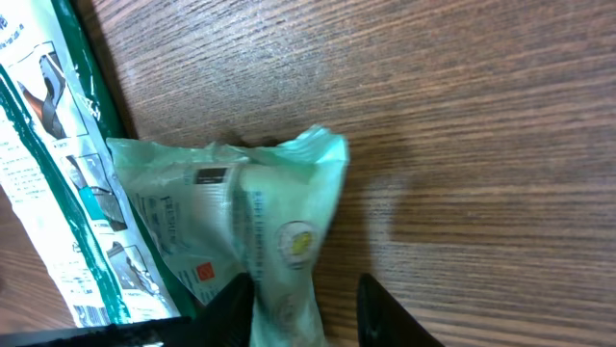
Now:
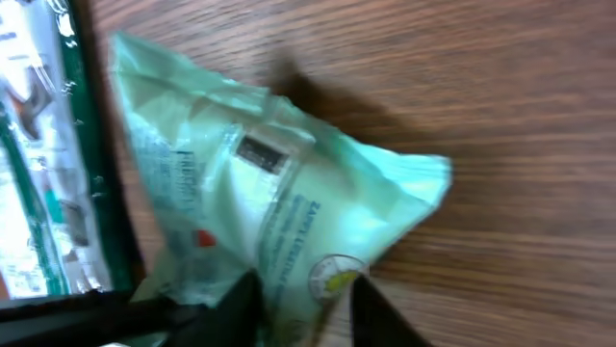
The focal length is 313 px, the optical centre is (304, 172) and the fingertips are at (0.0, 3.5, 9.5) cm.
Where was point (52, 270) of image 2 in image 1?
[102, 272]
